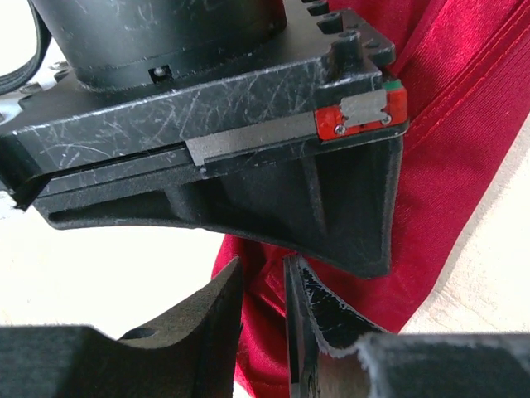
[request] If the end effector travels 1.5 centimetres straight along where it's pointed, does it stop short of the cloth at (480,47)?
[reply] yes
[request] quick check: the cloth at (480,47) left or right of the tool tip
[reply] The lateral correction needed for the cloth at (480,47) is to the right.
